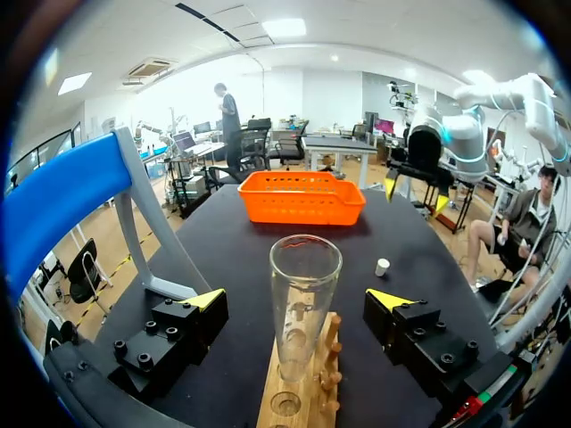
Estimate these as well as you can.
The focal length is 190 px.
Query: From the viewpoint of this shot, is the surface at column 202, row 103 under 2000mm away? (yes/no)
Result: no
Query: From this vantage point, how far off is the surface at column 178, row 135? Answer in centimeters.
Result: 167.6cm
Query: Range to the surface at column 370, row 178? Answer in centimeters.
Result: 320.9cm
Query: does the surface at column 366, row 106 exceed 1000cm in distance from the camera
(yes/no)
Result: no
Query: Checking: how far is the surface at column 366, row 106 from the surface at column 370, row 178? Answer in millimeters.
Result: 2618mm
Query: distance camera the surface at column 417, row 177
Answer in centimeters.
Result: 31.4cm
